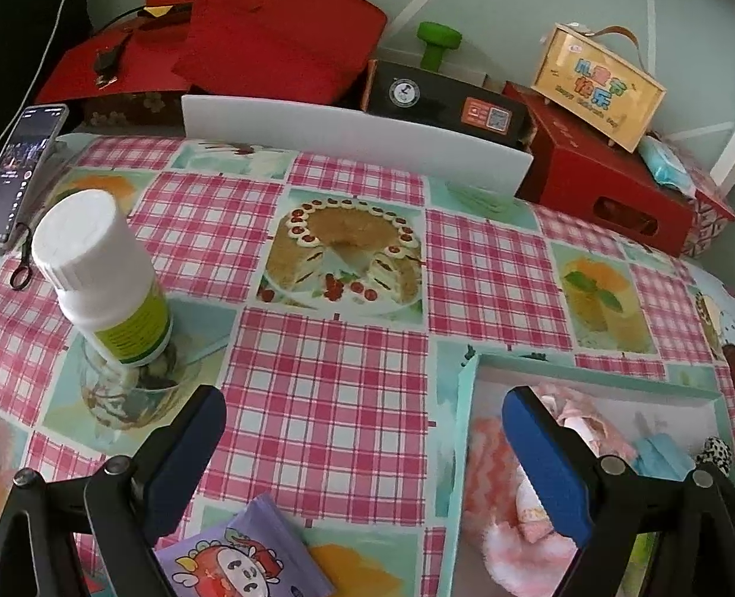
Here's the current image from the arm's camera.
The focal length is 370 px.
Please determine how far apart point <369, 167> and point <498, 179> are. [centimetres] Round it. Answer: Estimated: 15 cm.
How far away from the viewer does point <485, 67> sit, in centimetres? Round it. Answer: 53 cm or so.
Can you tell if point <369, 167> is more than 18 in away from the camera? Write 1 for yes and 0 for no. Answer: 0
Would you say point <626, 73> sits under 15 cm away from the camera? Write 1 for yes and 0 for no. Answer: 0
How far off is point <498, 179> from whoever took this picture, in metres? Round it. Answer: Approximately 0.38 m.
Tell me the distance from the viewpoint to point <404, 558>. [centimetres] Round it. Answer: The depth is 15 cm.
